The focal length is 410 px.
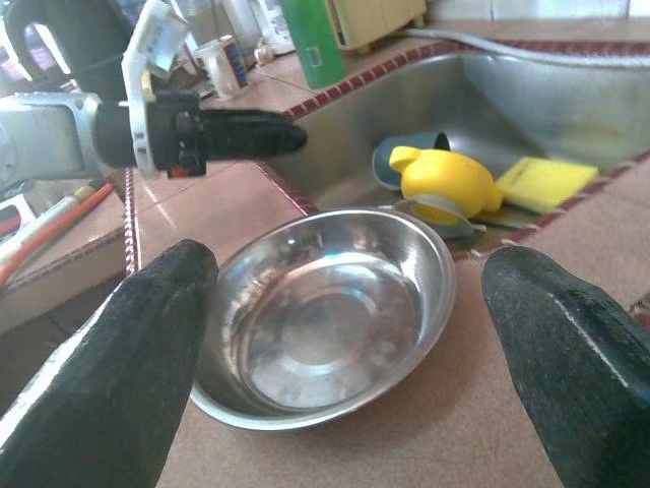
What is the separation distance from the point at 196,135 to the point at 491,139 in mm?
419

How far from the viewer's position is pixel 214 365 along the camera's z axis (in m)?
0.216

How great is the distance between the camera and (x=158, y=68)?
0.277m

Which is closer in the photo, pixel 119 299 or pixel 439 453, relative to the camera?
pixel 119 299

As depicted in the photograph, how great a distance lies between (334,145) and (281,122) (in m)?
0.299

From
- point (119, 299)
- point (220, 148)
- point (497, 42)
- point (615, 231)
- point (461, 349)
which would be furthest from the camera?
point (497, 42)

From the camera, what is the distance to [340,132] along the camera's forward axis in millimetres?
586

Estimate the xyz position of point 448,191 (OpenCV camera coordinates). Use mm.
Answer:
(140, -49, 444)

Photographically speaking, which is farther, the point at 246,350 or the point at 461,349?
the point at 246,350

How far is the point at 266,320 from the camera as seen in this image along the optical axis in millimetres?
244

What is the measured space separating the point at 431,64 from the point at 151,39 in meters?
0.425

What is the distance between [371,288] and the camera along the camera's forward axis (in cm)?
23.2

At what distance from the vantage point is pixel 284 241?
0.860ft

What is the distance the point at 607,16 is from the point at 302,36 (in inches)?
14.08

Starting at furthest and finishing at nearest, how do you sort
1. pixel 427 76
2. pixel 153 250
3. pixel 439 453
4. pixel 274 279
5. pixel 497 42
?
pixel 427 76 > pixel 497 42 > pixel 153 250 > pixel 274 279 > pixel 439 453

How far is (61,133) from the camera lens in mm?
279

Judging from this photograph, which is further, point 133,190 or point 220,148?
point 133,190

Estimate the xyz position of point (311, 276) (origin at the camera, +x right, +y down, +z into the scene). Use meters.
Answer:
(-0.006, 0.025, 0.260)

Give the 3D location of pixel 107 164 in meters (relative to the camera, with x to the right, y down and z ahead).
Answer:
(-0.154, -0.052, 0.295)

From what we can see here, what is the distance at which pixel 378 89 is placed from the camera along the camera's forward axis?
0.584 meters

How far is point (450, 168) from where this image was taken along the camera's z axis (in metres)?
0.439

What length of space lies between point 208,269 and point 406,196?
0.421 metres

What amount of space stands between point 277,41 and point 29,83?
0.461 meters
